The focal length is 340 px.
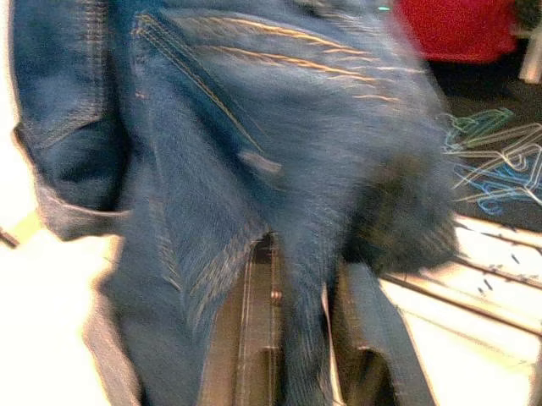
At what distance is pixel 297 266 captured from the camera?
0.081 m

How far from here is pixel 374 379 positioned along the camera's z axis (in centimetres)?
6.4

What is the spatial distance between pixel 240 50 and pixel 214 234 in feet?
0.214

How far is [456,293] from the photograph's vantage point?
0.862 m

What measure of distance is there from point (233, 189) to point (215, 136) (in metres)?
0.021

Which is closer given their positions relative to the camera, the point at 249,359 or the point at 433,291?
the point at 249,359

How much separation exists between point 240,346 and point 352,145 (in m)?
0.055

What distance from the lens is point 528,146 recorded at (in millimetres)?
1114

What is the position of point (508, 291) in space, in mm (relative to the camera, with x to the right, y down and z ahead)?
(583, 227, 837)

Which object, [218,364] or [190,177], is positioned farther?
[190,177]

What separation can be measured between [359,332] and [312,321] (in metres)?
0.012

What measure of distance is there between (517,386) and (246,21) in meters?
0.911

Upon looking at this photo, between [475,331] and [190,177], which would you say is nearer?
[190,177]

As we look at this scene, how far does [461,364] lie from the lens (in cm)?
75.8

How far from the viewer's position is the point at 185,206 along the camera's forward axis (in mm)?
130

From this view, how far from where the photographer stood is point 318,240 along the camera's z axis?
0.082 metres

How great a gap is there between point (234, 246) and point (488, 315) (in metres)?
0.912

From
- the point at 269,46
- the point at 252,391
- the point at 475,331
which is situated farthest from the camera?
the point at 475,331

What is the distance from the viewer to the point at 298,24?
0.112m

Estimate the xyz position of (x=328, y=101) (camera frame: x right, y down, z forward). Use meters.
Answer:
(0.017, -0.028, 0.100)

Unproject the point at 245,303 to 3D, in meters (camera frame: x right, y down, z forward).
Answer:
(-0.005, 0.022, 0.074)

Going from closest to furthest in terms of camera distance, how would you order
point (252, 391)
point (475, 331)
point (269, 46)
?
point (252, 391)
point (269, 46)
point (475, 331)

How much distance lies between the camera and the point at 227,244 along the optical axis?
0.386 ft
